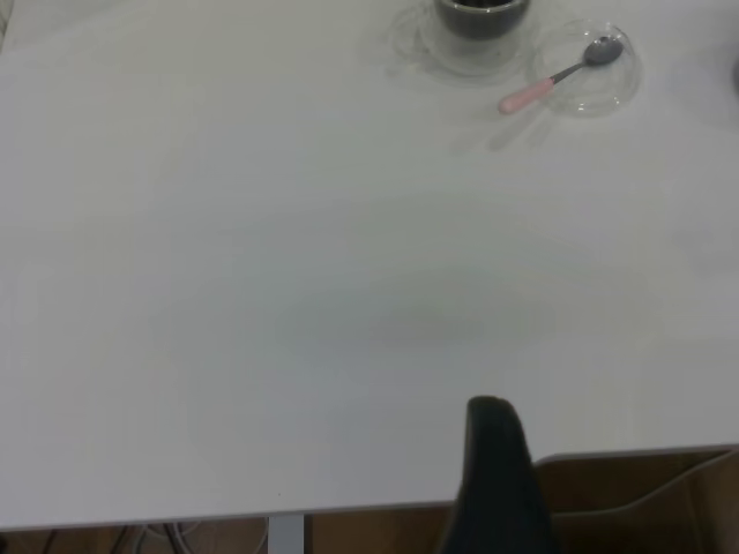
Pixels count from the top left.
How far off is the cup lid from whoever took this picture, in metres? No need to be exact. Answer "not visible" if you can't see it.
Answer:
not visible
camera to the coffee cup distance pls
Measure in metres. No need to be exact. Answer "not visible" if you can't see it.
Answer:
0.53
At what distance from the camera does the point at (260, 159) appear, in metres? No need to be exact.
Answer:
0.57
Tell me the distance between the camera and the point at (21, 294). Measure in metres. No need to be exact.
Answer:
0.53
